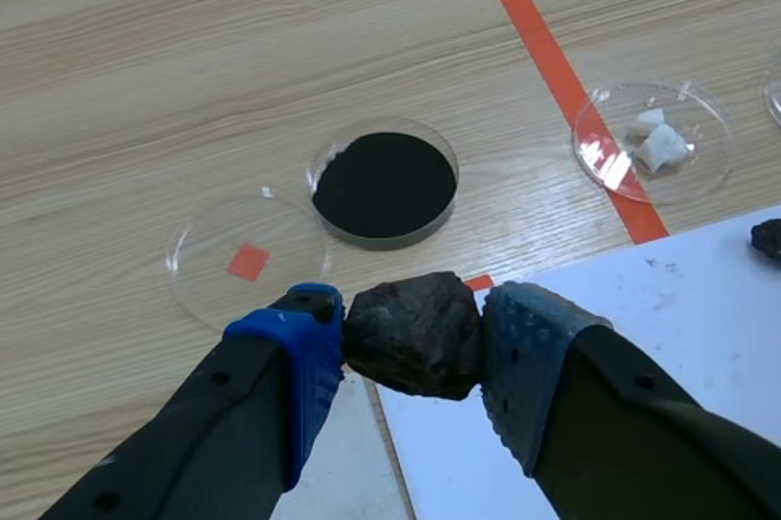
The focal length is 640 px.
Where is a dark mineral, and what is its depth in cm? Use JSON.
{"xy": [412, 332], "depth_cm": 14.2}
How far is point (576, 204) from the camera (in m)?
0.366
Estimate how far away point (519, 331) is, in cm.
13.3
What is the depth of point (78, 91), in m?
0.443
